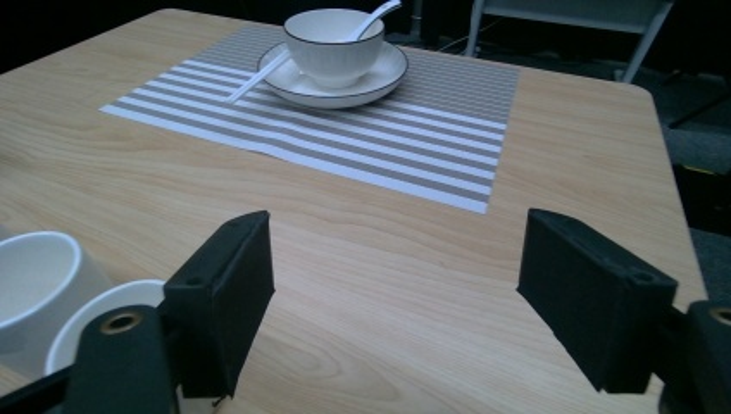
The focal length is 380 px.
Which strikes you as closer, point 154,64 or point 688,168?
point 154,64

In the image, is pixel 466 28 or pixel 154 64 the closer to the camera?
pixel 154 64

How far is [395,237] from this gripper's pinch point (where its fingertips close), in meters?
0.19

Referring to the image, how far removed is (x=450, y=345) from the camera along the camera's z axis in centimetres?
23.9

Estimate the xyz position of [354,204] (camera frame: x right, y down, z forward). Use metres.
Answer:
(-0.009, -0.002, 0.329)

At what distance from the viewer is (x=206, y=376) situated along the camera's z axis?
6.9 cm

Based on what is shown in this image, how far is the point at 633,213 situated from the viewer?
324mm

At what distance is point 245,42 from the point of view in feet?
1.90

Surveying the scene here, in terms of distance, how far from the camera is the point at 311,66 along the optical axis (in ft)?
1.37

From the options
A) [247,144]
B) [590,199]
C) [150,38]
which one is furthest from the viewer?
[150,38]

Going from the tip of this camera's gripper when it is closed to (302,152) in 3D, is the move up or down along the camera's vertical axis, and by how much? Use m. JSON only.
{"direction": "up", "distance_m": 0.061}

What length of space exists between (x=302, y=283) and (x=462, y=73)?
1.243ft

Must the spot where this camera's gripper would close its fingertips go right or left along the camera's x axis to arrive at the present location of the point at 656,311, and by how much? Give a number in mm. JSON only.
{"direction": "right", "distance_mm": 43}

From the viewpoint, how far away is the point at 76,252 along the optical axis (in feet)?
0.67

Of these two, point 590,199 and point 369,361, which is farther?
point 590,199

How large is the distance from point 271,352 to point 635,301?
0.21 meters

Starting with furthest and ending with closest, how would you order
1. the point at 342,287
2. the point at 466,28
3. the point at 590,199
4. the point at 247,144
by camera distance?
the point at 466,28 → the point at 247,144 → the point at 590,199 → the point at 342,287

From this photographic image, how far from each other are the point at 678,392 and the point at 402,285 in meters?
0.21

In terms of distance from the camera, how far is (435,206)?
0.33m

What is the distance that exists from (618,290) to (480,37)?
2.42 metres

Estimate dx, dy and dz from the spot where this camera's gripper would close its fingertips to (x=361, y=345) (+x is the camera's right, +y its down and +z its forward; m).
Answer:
(-0.011, 0.082, 0.127)

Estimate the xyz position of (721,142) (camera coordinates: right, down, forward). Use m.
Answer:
(1.465, -0.265, 1.531)

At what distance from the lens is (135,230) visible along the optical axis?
0.31m

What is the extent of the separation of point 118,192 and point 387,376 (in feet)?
0.94

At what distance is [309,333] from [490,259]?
0.15 meters

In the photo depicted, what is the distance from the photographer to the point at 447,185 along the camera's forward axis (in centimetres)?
34.8

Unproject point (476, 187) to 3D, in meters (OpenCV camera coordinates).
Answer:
(0.103, -0.018, 0.346)
